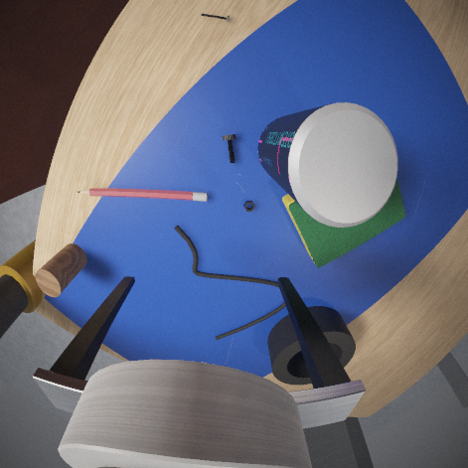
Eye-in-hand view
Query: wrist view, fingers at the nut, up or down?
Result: The answer is up.
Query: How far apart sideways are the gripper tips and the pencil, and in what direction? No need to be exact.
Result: Close to 6 cm left.
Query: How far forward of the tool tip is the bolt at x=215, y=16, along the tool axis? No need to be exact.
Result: 8 cm from the fingertips.
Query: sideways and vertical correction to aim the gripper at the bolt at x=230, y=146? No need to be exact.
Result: Move 2 cm right and 9 cm up to align with the bolt at x=230, y=146.
